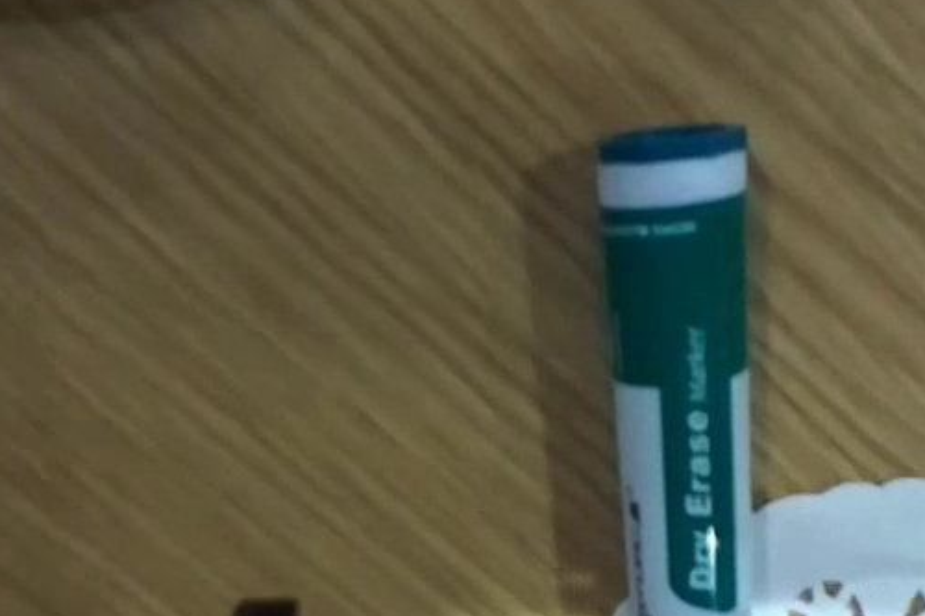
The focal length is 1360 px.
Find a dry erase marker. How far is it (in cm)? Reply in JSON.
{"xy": [670, 176], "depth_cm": 16.8}
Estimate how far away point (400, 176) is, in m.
0.190
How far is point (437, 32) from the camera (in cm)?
18.4
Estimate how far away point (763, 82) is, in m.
0.183
